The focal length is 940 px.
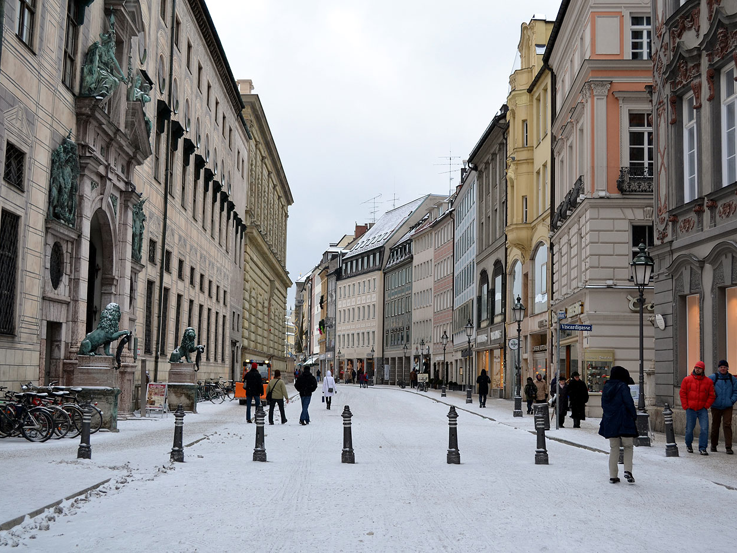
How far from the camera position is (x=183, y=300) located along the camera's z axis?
41449 millimetres

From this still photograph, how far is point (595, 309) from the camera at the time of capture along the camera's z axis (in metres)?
33.4

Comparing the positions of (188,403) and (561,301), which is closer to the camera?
(188,403)

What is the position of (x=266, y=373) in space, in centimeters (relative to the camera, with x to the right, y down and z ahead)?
(-541, 511, 4995)

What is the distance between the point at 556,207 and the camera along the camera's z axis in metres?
42.1

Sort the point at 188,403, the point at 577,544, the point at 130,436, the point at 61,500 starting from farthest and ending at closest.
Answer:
the point at 188,403 > the point at 130,436 > the point at 61,500 > the point at 577,544

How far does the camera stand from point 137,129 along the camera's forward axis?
92.8 ft

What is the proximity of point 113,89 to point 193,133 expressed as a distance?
17.7 metres

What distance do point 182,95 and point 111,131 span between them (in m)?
15.2

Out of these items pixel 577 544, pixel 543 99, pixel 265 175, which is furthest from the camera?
pixel 265 175

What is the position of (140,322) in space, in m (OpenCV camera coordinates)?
(-7.93, 1.59, 32.92)

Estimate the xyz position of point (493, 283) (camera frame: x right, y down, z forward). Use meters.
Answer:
(7.84, 0.45, 59.12)

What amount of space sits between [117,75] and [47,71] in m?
5.02

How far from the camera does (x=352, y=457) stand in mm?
15622

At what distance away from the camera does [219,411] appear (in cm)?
3554

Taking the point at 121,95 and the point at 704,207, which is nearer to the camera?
the point at 704,207

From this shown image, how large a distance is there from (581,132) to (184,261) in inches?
700

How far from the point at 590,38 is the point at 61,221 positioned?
2115cm

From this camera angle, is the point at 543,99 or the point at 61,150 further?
the point at 543,99

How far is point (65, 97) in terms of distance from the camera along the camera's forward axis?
75.7ft

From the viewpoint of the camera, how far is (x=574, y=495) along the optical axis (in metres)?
11.8

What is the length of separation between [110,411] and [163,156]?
16496 millimetres

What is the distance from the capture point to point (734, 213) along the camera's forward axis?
801 inches
